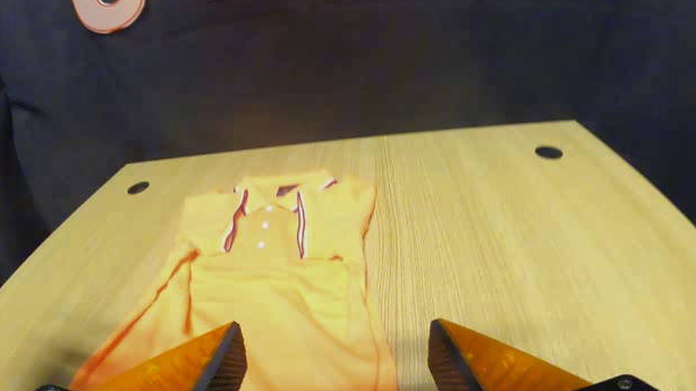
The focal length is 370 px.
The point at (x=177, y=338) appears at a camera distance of 12.6 in.
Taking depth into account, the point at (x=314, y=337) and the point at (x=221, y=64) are 23.7 in apart.
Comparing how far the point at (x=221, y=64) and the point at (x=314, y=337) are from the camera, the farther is the point at (x=221, y=64).
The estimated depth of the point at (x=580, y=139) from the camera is 23.7 in.
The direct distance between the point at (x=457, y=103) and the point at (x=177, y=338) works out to 25.7 in.
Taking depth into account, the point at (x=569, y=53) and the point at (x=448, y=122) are 12.2 in apart.
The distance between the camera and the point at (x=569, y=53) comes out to 22.5 in.
